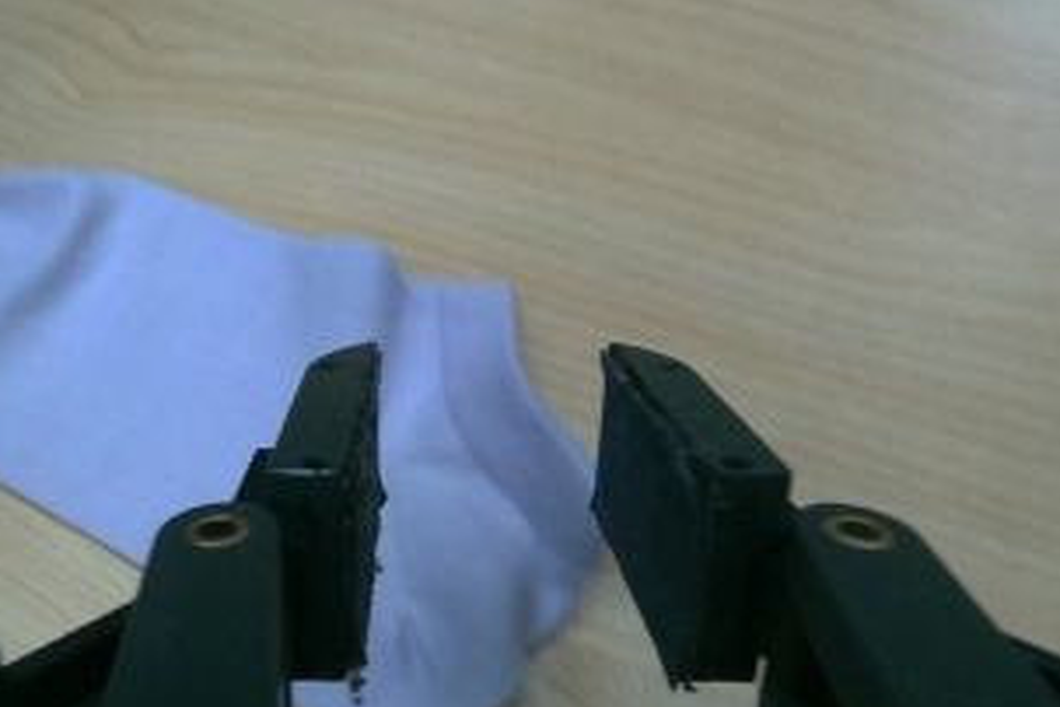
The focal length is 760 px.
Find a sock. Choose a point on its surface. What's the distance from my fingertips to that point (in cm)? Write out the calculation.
Where the fingertips would meet: pixel (489, 400), depth: about 11.2 cm
Sock: pixel (99, 320), depth: about 17.6 cm
Ahead = object depth - fingertip depth = 17.6 - 11.2 = 6.4 cm
Right of the fingertips: about -8.5 cm
Down from the fingertips: about -1.5 cm
Straight-line distance = sqrt(ahead^2 + right^2 + down^2) = sqrt(6.4^2 + (-8.5)^2 + (-1.5)^2) = 10.7 cm
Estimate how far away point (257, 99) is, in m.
0.219
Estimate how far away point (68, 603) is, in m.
0.142
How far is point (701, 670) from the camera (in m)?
0.075
